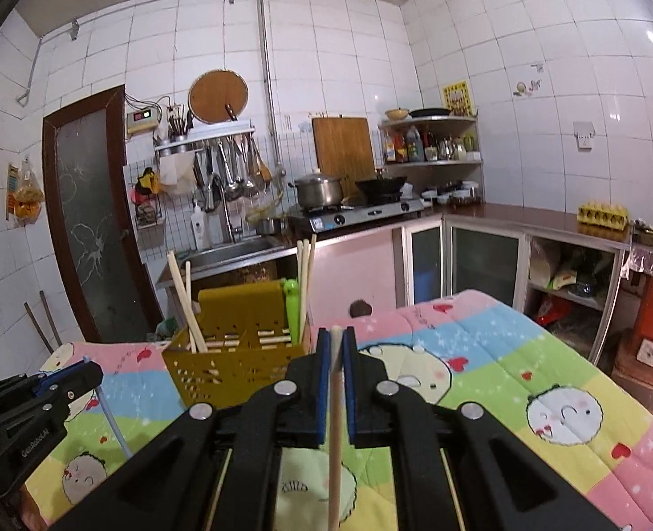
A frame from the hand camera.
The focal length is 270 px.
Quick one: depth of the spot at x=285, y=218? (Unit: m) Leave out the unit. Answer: 1.57
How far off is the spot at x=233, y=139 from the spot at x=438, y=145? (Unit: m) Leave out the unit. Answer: 1.37
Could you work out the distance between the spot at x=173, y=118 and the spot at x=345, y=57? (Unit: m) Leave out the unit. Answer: 1.29
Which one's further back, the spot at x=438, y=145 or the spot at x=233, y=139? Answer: spot at x=438, y=145
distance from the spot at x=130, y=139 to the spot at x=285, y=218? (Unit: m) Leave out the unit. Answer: 1.09
